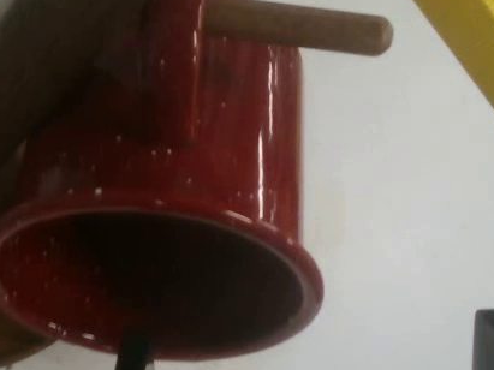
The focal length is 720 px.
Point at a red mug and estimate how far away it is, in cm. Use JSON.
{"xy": [152, 225], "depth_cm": 27.8}
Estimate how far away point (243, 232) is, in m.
0.182
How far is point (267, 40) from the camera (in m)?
0.174
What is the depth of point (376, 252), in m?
0.390
